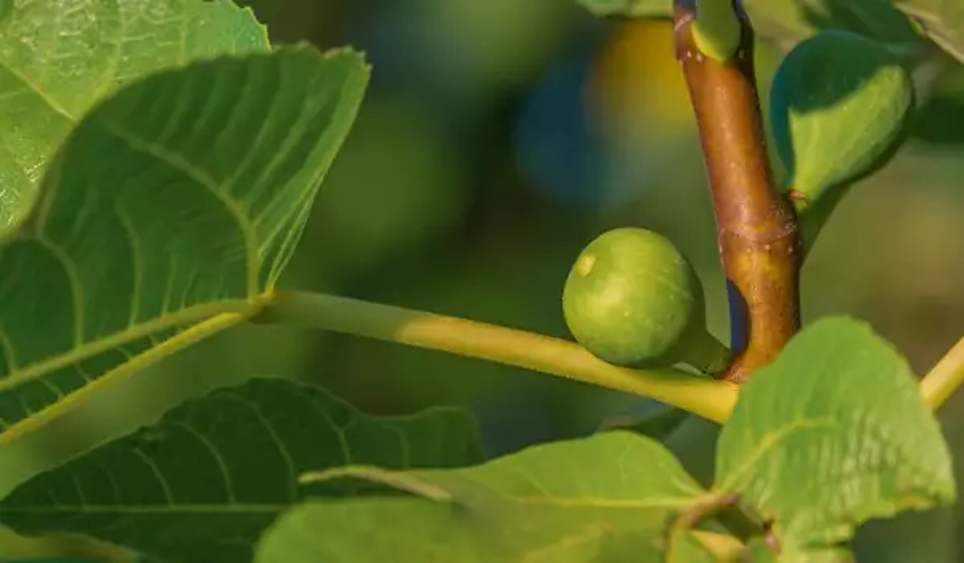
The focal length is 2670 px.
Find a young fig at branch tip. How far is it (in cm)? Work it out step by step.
Position in the image: (836, 111)
Edge pixels: (797, 209), (866, 37)
Size in pixels = √((866 - 797)² + (209 - 37)²) = 185 px
Real size ≈ 3.0 cm
Depth = focal length · real size / size in pixels = 2670 · 3.0 / 185 = 43.3 cm
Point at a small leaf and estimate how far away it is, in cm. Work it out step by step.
Position in the image: (834, 439)
Edge pixels: (718, 491), (914, 388)
Size in pixels = √((914 - 718)² + (491 - 388)²) = 221 px
Real size ≈ 2.9 cm
Depth = focal length · real size / size in pixels = 2670 · 2.9 / 221 = 35.0 cm
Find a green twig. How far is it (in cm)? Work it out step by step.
Position in the image: (495, 349)
Edge pixels: (273, 301), (731, 398)
Size in pixels = √((731 - 273)² + (398 - 301)²) = 468 px
Real size ≈ 7.1 cm
Depth = focal length · real size / size in pixels = 2670 · 7.1 / 468 = 40.5 cm
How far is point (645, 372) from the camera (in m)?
0.405
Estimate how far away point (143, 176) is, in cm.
35.7
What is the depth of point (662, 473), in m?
0.365
